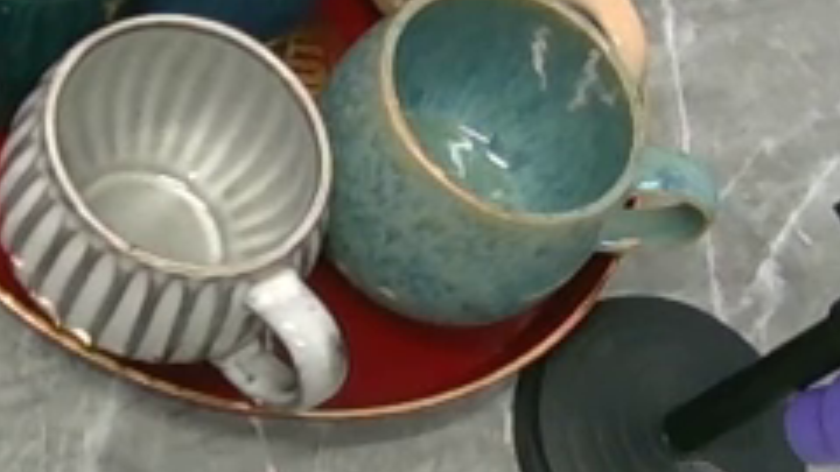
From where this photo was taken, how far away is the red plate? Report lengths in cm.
Somewhere near 47.4 centimeters.
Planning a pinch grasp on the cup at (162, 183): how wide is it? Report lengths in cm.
I'd estimate 9.5 centimeters.
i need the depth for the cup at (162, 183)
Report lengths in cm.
I'd estimate 45.9 centimeters.
